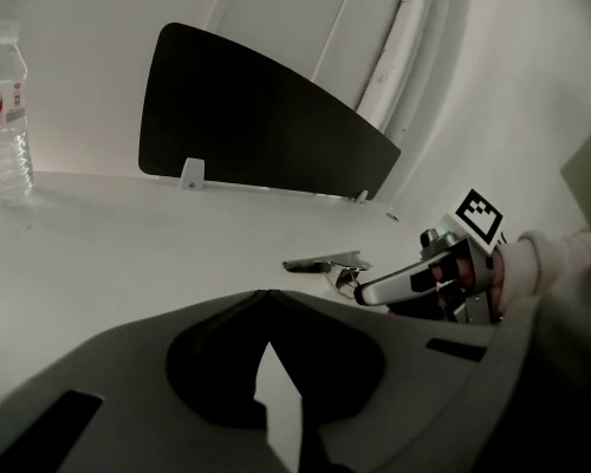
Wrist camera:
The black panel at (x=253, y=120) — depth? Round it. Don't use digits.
twenty-six centimetres
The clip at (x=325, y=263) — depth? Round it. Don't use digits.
twenty-seven centimetres
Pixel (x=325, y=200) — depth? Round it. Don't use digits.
fifty-four centimetres
